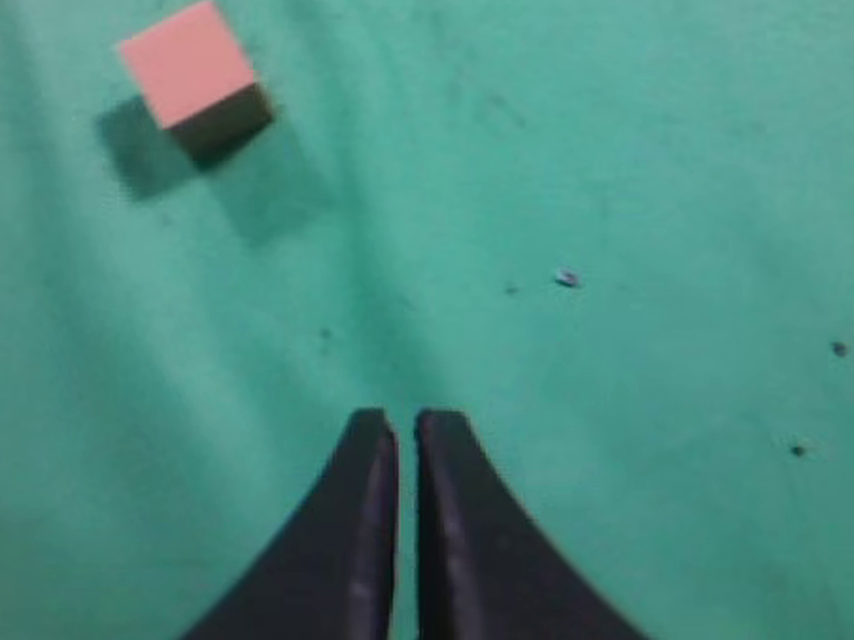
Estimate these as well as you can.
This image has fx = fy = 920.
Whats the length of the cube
0.045 meters
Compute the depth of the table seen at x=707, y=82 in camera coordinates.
0.295 meters
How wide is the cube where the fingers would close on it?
0.032 meters
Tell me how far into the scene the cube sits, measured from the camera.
0.268 meters
